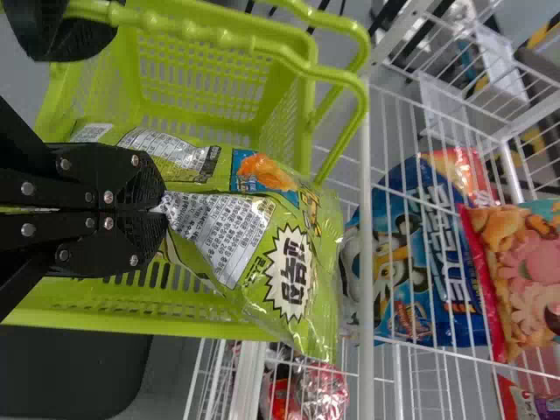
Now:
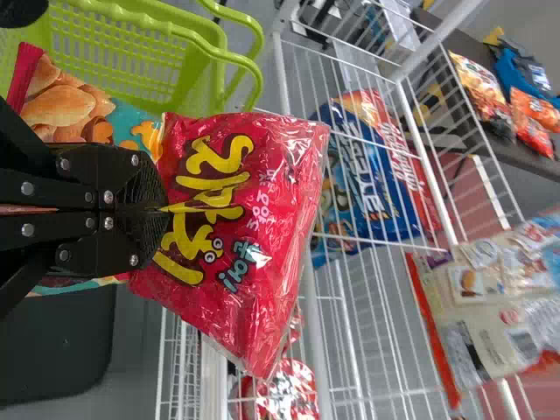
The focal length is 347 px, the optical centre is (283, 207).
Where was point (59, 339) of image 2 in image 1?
[95, 358]
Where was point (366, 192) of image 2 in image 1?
[449, 275]
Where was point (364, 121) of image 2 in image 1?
[456, 185]
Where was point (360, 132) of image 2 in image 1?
[450, 199]
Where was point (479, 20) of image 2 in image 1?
out of view
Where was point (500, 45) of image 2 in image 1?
out of view
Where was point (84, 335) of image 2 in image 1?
[119, 358]
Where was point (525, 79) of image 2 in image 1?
out of view
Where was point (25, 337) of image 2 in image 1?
[65, 350]
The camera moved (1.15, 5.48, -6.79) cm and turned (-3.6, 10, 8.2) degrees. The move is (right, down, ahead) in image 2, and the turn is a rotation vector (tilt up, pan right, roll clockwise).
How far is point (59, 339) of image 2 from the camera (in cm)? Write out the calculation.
Match in image 1: (95, 358)
Lens distortion: small
With the camera's turn undone = (95, 358) rotated by (3.6, -10, -8.2) degrees = (40, 380)
Shift in y = 380 - 339 = 41 px
Pixels from centre = 380 - 207 = 173 px
Depth = (focal length * move down - pixels from centre * move ahead) / shift = (347 * 5.48 - 173 * (-6.79)) / 41 = (1901.56 - (-1174.67)) / 41 = 3076.23 / 41 = 75.0 cm
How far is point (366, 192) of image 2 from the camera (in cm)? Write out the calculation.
Match in image 1: (449, 275)
Lens distortion: small
With the camera's turn undone = (449, 275) rotated by (3.6, -10, -8.2) degrees = (385, 231)
Shift in y = 231 - 192 = 39 px
Pixels from centre = 231 - 207 = 24 px
Depth = (focal length * move down - pixels from centre * move ahead) / shift = (347 * 5.48 - 24 * (-6.79)) / 39 = (1901.56 - (-162.96)) / 39 = 2064.52 / 39 = 52.9 cm
